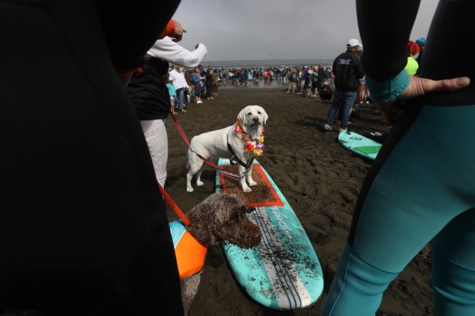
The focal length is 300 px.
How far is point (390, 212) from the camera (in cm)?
112.3
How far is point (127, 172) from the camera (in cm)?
86.0
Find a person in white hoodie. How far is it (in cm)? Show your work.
Location: (158, 95)
Endpoints: (157, 180), (169, 38)
Size in the image = √((169 − 157)² + (180 − 38)²) = 143 px
Actual size ≈ 97.2 cm
Depth = focal length × actual size ÷ size in the image = 300 × 97.2 ÷ 143 = 203.9 cm
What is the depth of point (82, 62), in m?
0.81
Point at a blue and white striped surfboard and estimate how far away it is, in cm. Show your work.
Location: (276, 250)
Endpoints: (228, 160), (296, 308)
Size in the image = √((296 − 228)² + (308 − 160)²) = 163 px
Actual size ≈ 122.5 cm
Depth = focal length × actual size ÷ size in the image = 300 × 122.5 ÷ 163 = 225.5 cm
